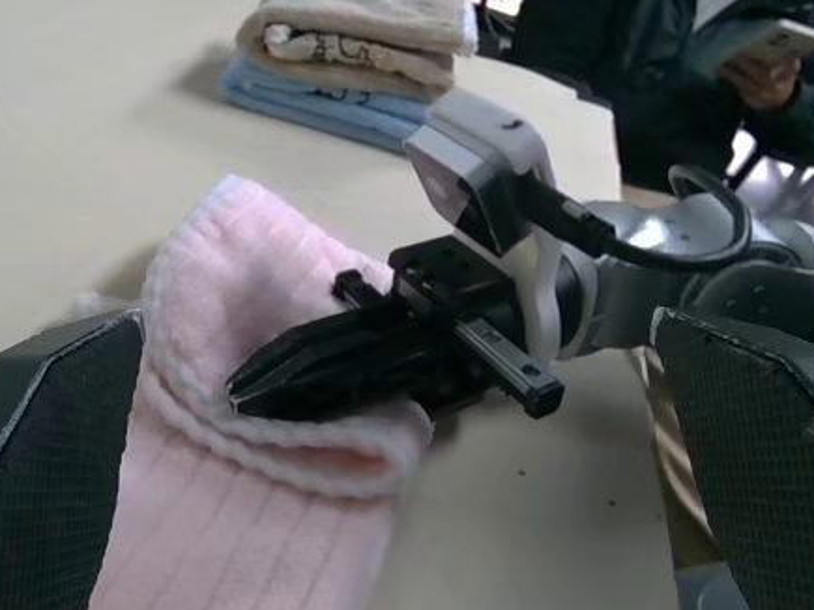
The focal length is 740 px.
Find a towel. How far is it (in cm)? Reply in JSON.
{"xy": [324, 29], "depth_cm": 49.6}
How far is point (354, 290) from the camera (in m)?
0.303
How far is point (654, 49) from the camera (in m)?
1.170
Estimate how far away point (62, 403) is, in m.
0.077
